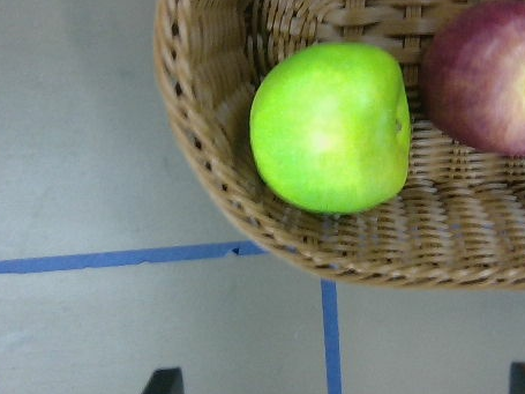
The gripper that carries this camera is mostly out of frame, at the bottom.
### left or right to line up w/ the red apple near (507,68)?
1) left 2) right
2)

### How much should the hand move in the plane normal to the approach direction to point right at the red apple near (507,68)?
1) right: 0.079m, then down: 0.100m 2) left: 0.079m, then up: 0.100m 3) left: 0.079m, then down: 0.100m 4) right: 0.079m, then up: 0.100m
4)

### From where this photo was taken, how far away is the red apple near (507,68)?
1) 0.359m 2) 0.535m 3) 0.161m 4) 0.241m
4)

